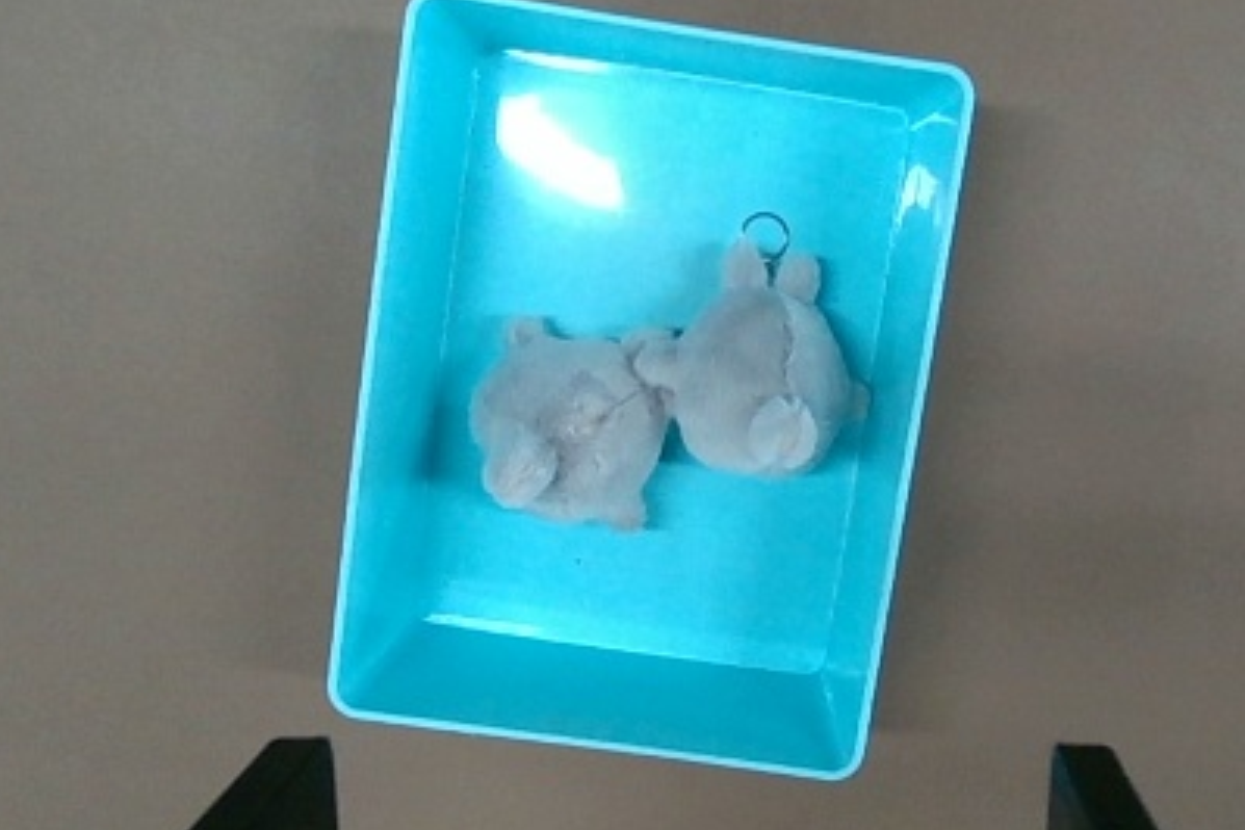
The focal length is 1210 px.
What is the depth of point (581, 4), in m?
0.603
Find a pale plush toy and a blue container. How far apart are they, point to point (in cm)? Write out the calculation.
Pale plush toy: pixel (566, 422), depth ≈ 55.8 cm
Blue container: pixel (581, 154), depth ≈ 61.1 cm
Offset across the image ≈ 13.2 cm
Depth offset = 61.1 - 55.8 = 5.3 cm
Distance = √(offset across the image² + depth offset²) = √(13.2² + 5.3²) = 14.2 cm
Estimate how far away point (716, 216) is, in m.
0.618
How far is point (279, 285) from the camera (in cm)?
61.3
